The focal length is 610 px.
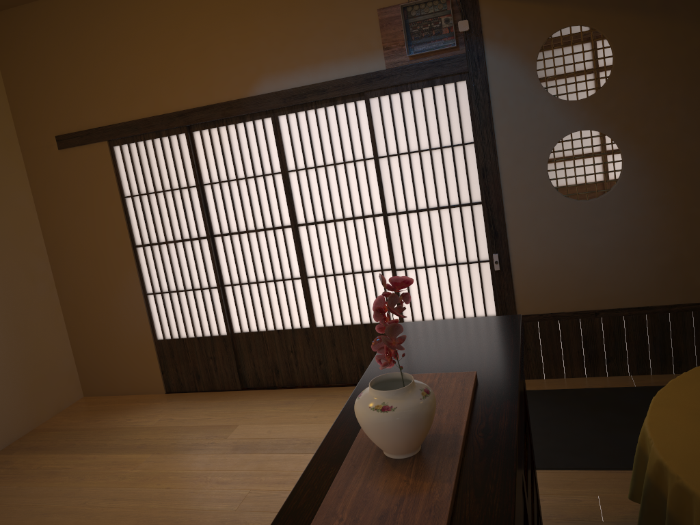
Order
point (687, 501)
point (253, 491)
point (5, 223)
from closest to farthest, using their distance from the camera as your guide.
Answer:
point (687, 501) < point (253, 491) < point (5, 223)

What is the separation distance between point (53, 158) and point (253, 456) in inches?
109

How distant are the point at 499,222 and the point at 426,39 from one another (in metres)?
1.21

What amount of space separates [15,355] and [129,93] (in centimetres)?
209

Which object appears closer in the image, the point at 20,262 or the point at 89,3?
the point at 89,3

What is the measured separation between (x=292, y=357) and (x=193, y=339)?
2.63ft

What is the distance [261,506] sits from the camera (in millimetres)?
3033

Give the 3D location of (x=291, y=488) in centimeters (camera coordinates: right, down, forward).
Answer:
(-30, 127, 315)

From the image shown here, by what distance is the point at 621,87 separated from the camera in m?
3.46

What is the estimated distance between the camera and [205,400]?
14.9 feet

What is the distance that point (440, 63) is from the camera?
3695 mm

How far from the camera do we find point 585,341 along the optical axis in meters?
3.80

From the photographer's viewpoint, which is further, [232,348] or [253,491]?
[232,348]

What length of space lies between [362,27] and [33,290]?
10.4 feet

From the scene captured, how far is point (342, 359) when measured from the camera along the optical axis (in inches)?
172

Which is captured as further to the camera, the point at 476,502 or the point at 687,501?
the point at 687,501

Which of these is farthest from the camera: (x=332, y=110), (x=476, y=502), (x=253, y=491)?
(x=332, y=110)

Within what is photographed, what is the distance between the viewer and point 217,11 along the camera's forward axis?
158 inches

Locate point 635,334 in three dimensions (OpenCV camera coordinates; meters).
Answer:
(1.75, 0.55, 3.71)

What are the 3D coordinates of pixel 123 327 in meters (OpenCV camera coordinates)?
(-1.79, 0.65, 4.78)

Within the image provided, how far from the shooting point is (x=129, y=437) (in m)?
4.11

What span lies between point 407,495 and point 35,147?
4.44m

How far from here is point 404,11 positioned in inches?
145
